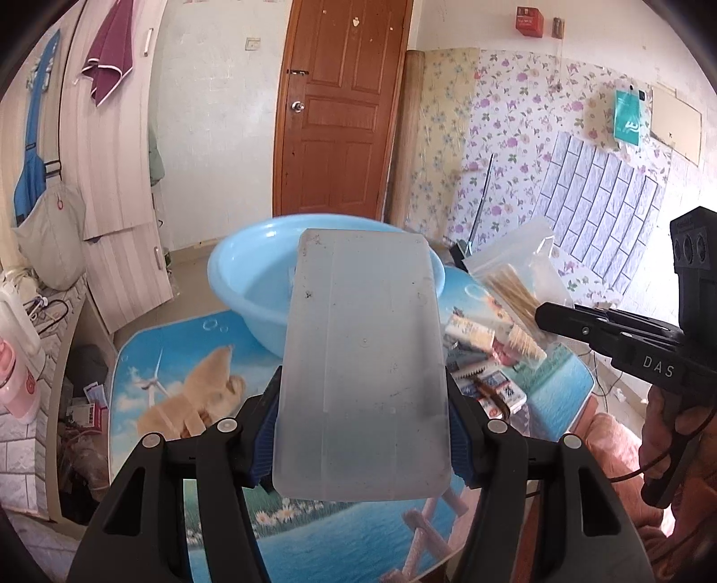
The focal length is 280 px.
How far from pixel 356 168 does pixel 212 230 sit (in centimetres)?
102.1

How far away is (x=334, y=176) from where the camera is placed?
167.6 cm

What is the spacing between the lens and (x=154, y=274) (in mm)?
881

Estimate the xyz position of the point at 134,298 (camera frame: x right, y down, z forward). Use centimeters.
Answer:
(-89.8, -1.1, 83.0)

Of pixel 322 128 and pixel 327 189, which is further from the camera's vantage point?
pixel 327 189

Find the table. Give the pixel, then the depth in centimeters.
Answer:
(179, 359), 26.2 centimeters

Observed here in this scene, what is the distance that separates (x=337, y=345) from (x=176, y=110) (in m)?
1.59

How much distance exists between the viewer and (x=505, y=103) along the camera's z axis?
1.12m

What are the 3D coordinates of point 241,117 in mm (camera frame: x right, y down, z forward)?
(-646, -1001, 1162)

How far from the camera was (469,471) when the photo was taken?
0.207ft

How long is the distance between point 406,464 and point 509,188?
1.65 m

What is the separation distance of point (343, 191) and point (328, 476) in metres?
1.87

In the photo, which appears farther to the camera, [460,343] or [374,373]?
[460,343]

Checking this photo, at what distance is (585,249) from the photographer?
1030mm

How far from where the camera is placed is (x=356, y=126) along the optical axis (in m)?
1.54

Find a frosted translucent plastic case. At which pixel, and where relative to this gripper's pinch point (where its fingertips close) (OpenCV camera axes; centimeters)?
[363,359], offset (0.2, -1.2, -2.4)

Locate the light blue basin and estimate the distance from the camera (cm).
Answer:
[251, 278], 33.0 cm

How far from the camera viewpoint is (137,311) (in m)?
0.86

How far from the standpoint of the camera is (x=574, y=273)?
3.679ft

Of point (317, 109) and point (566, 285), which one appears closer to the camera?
point (566, 285)
